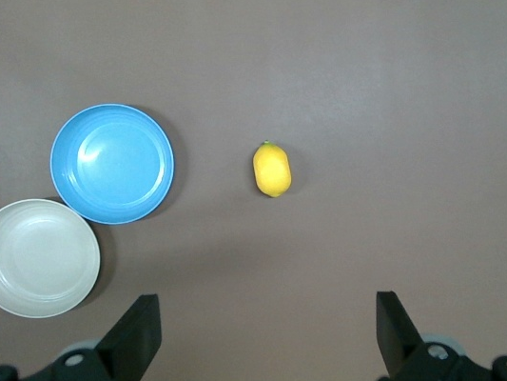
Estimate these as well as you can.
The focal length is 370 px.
how far between the blue plate at 113,163 and the beige plate at 39,257
In cm, please. Leave out the unit. -> 20.1
How far should the jaws open to grab the lemon at 271,170? In cm, please. Leave out the unit. -> 5.8
The lemon at 271,170 — depth? In cm, please. Leave out the unit. -> 58.5
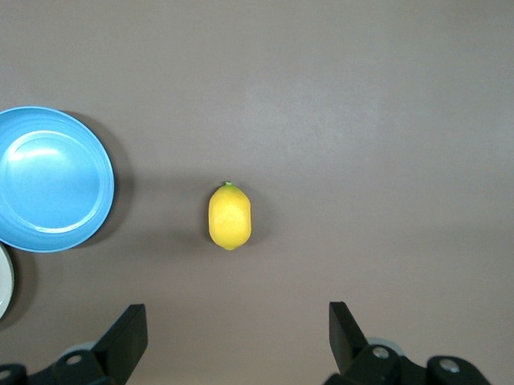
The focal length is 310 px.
how far between the empty blue plate at 52,180 and the yellow lemon at 229,217
In cm, please. Leave out the unit. -> 25.7
How far should the jaws open to grab the yellow lemon at 229,217? In cm, please. Leave out the unit. -> 5.9
The yellow lemon at 229,217 — depth? In cm, please. Leave out the unit. -> 40.4
